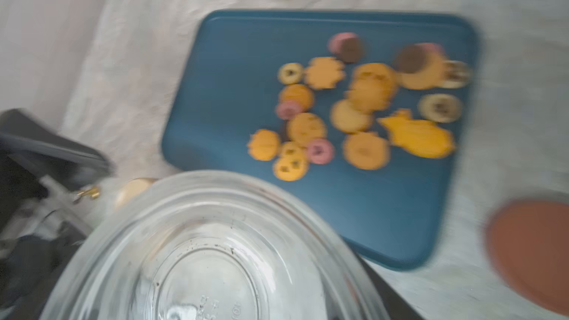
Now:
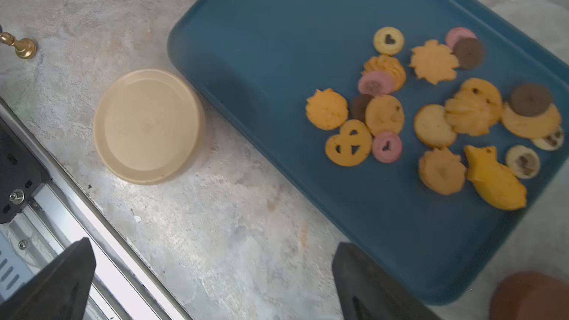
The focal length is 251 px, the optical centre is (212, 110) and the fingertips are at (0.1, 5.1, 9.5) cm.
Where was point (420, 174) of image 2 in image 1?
[348, 161]
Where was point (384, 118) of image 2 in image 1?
[305, 130]
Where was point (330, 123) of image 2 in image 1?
[269, 154]
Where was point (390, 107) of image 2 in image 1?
[305, 120]
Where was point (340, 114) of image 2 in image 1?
[272, 144]
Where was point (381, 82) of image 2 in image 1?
[290, 108]
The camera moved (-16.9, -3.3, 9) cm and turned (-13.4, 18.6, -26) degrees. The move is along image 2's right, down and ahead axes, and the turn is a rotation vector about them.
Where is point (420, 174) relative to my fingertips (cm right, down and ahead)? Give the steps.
In image 1: (348, 161)
Lens distortion: small
Without the rotation = (348, 161) rotated by (13.4, -18.6, 26) degrees = (237, 131)
Parallax in x = 237 - 420 = -183 px
Pixels from centre = 237 - 212 = 25 px
Depth = (focal length · move right - pixels from centre · move ahead) / parallax = (251 · (-16.9) - 25 · 9) / (-183) = (-4241.9 - 225) / (-183) = -4466.9 / (-183) = 24.4 cm
Right of the camera ≈ 20.3 cm
Down from the camera ≈ 5.8 cm
From the fingertips = (right, down, depth) - fingertips = (20.3, 5.8, 24.4) - (0.1, 5.1, 9.5) = (20.2, 0.7, 14.9) cm
Is that point where the fingertips would close? no
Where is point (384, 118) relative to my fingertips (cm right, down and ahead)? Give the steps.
In image 1: (305, 130)
Lens distortion: small
Without the rotation = (305, 130) rotated by (13.4, -18.6, 26) degrees = (218, 92)
Parallax in x = 218 - 384 = -166 px
Pixels from centre = 218 - 212 = 6 px
Depth = (focal length · move right - pixels from centre · move ahead) / parallax = (251 · (-16.9) - 6 · 9) / (-166) = (-4241.9 - 54) / (-166) = -4295.9 / (-166) = 25.9 cm
Right of the camera = (x - centre x) · depth / focal length = (384 - 212) · 25.9 / 251 = 17.7 cm
Down from the camera = (y - centre y) · depth / focal length = (118 - 110) · 25.9 / 251 = 0.8 cm
From the fingertips = (right, down, depth) - fingertips = (17.7, 0.8, 25.9) - (0.1, 5.1, 9.5) = (17.6, -4.3, 16.4) cm
Is that point where the fingertips would close? no
